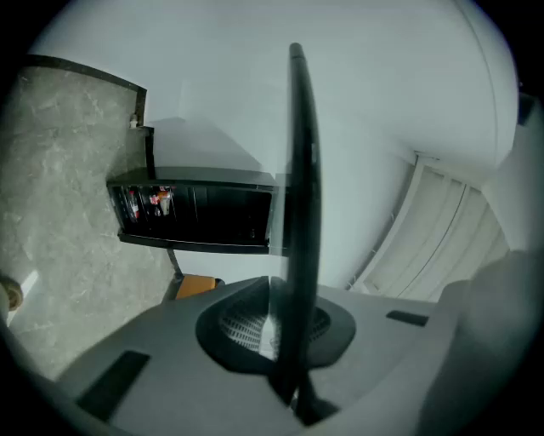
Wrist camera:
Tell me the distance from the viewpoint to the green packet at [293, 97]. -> I'd need a view that shows the green packet, and this one doesn't.
how far away is the spot at pixel [363, 206] from the camera in this shot -> Its depth is about 1.167 m.
Estimate the camera's range to the spot at pixel [252, 160]. -> Estimated at 0.858 m.
